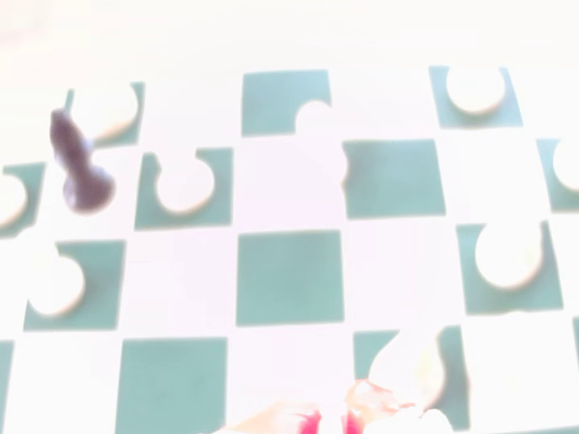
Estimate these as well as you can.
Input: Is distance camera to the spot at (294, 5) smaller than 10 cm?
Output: no
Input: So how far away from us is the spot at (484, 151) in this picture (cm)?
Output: 27.5 cm
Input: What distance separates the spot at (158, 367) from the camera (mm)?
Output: 236 mm
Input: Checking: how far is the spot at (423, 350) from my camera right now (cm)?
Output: 21.3 cm
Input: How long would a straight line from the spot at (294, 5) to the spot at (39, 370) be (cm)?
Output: 19.3 cm
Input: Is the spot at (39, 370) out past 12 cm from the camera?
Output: yes
